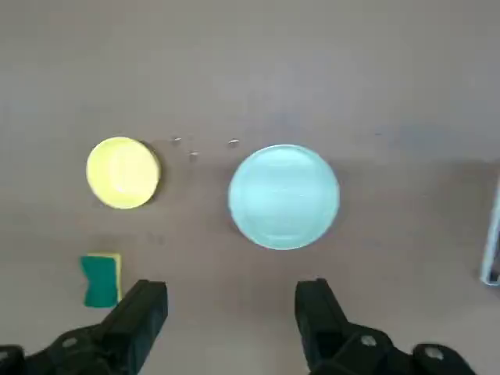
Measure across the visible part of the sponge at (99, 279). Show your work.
Actual span ≈ 6.0 cm
Opposite edges: (89, 280), (120, 279)
Span in pixels = √((120 − 89)² + (280 − 279)²) = 31 px
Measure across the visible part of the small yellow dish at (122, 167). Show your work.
Actual span ≈ 12.0 cm
Opposite edges: (96, 146), (149, 199)
Span in pixels = √((149 − 96)² + (199 − 146)²) = 75 px
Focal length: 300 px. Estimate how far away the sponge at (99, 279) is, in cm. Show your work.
Distance from the camera = focal length × actual span ÷ span in pixels = 300 × 6.0 ÷ 31 = 58.1 cm
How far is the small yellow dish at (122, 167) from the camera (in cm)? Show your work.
Distance from the camera = focal length × actual span ÷ span in pixels = 300 × 12.0 ÷ 75 = 48.0 cm
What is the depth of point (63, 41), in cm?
50.1
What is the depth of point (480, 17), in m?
0.457
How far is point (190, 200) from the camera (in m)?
0.544
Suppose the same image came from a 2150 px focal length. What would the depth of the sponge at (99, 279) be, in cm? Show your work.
Distance from the camera = focal length × actual span ÷ span in pixels = 2150 × 6.0 ÷ 31 = 416.1 cm
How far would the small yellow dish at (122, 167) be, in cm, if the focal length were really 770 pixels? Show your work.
Distance from the camera = focal length × actual span ÷ span in pixels = 770 × 12.0 ÷ 75 = 123.2 cm
